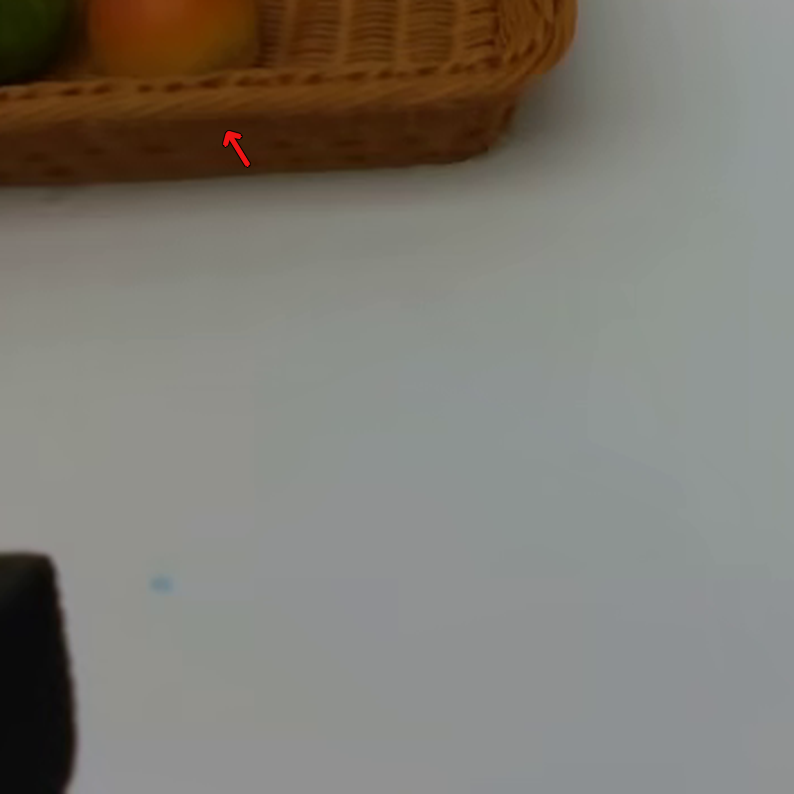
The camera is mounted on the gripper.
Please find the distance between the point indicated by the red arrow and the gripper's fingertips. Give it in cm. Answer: I'd put it at 41.7 centimetres.
